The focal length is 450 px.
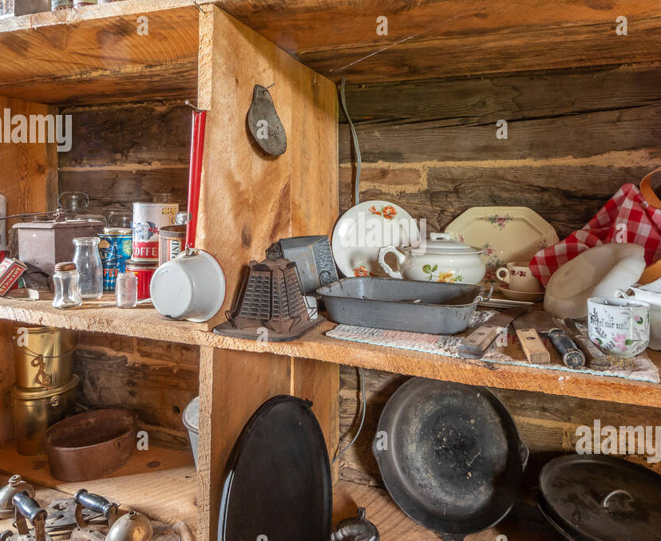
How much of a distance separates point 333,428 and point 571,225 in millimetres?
846

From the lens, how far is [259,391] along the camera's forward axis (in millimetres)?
984

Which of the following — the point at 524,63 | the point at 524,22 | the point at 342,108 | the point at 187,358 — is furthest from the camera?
the point at 187,358

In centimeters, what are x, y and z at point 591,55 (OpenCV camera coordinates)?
(58, -47, 92)

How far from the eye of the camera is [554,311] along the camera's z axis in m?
0.84

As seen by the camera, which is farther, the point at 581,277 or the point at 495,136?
the point at 495,136

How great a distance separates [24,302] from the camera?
109 cm

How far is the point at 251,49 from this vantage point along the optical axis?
0.92m

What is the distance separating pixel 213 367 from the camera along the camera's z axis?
32.9 inches

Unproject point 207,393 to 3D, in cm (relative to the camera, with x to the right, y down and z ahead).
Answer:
(-21, 22, 84)

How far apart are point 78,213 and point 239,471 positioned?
1.14 meters

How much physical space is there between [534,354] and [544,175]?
595 millimetres

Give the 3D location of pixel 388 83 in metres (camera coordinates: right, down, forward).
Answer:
(0.16, -0.51, 1.20)

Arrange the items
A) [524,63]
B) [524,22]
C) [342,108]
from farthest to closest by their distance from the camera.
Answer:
[342,108], [524,63], [524,22]

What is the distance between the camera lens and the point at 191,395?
1.58 metres

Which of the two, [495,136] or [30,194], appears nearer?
[495,136]

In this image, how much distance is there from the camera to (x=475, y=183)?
112cm

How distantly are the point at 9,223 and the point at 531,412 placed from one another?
174cm

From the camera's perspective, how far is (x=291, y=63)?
3.46ft

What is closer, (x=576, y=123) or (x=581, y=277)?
(x=581, y=277)

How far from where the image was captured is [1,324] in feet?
5.54

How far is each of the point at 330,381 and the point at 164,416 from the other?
2.30ft

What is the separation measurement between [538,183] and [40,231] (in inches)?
51.3
